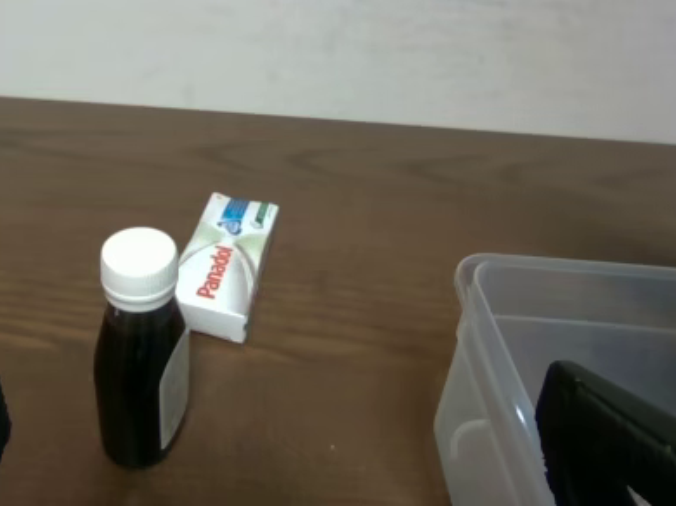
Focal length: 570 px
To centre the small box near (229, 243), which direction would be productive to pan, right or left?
left

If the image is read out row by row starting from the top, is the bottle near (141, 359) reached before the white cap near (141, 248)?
no

